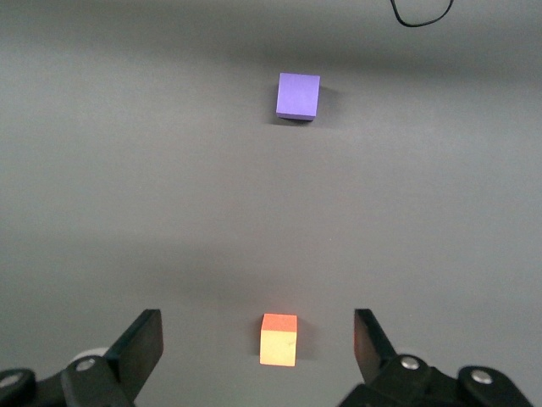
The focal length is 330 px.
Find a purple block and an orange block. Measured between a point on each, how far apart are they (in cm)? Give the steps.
Purple block: pixel (298, 95), depth ≈ 49.6 cm
Orange block: pixel (279, 340), depth ≈ 54.7 cm
Gap in the image plane ≈ 39.4 cm
Depth gap = 54.7 - 49.6 = 5.1 cm
Distance = √(gap in the image plane² + depth gap²) = √(39.4² + 5.1²) = 39.7 cm
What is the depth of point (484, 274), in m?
0.571
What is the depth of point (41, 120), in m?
0.587
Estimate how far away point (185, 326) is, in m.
0.620
